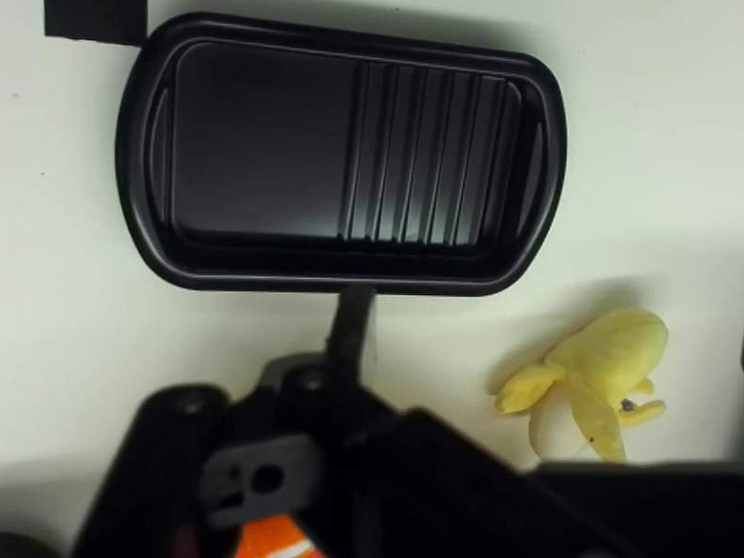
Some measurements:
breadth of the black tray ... 6.0 in.
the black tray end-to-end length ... 10.3 in.
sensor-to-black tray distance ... 16.4 in.
